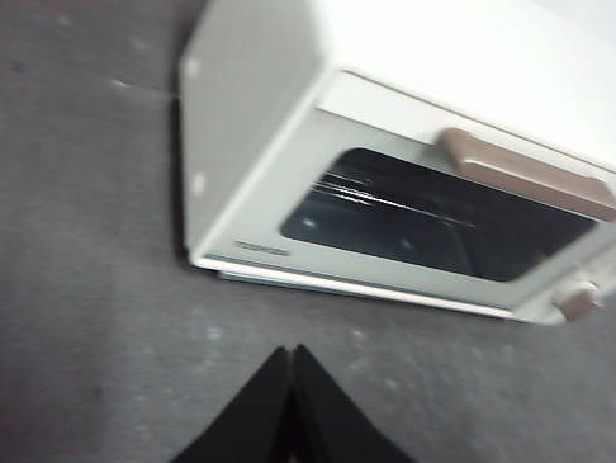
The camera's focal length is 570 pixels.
(1) Tell me the distance between the oven located at (410,160) and the point at (29,263). (in inches)
Solution: 9 in
(2) Which is further into the scene, the oven located at (410,160) or the point at (90,47)?
Solution: The point at (90,47)
(3) Say how far the point at (126,286) is from the point at (231,249). (in inches)
Solution: 3 in
(4) What is the distance between the camera and the point at (231,249)? (in inches)
Solution: 15 in
(5) Estimate the real-world distance between the point at (90,47) and the point at (15,428). (in inches)
Solution: 13 in
(6) Which is nearer in depth, the point at (15,428) or the point at (472,23)?
Solution: The point at (15,428)
(7) How far is the point at (126,286) from where the picture was taken? (in inches)
Solution: 15 in
